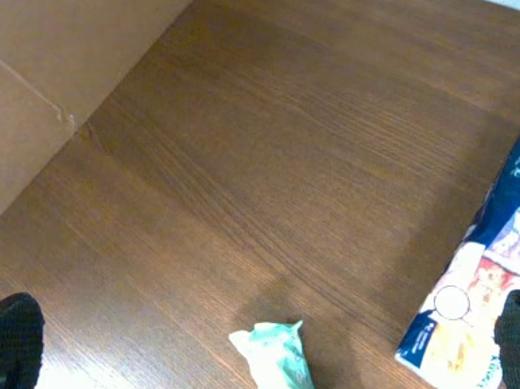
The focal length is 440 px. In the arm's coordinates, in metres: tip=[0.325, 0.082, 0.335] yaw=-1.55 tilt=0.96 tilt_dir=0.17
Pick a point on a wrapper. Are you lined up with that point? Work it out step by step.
Wrapper: pixel (505, 255)
Going straight down, the gripper lands at: (365, 373)
Offset right in the image: about 0.123 m
Offset up in the image: about 0.084 m
Image right, in the arm's axes = (cos(yaw), sin(yaw)) = (cos(-1.55), sin(-1.55)) = (0.021, -1.000)
Image up, in the arm's axes = (-sin(yaw), cos(yaw)) = (1.000, 0.021)
Move = offset right * image right + offset up * image up = 0.123 * (0.021, -1.000) + 0.084 * (1.000, 0.021) = (0.087, -0.121) m
Target = tip + move = (0.325, 0.082) + (0.087, -0.121) = (0.412, -0.039) m
Length of the move = sqrt(0.087^2 + (-0.121)^2) = 0.149 m
Lined up (within 0.02 m)? 0.149 >= 0.02, so no
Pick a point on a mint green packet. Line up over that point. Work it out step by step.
Mint green packet: pixel (268, 345)
Going straight down, the gripper lands at: (365, 373)
Offset right in the image: about -0.079 m
Offset up in the image: about 0.021 m
Image right, in the arm's axes = (cos(yaw), sin(yaw)) = (cos(-1.55), sin(-1.55)) = (0.021, -1.000)
Image up, in the arm's axes = (-sin(yaw), cos(yaw)) = (1.000, 0.021)
Move = offset right * image right + offset up * image up = -0.079 * (0.021, -1.000) + 0.021 * (1.000, 0.021) = (0.019, 0.079) m
Target = tip + move = (0.325, 0.082) + (0.019, 0.079) = (0.344, 0.161) m
Length of the move = sqrt(0.019^2 + 0.079^2) = 0.081 m
Lined up already (within 0.02 m)? 0.081 >= 0.02, so no
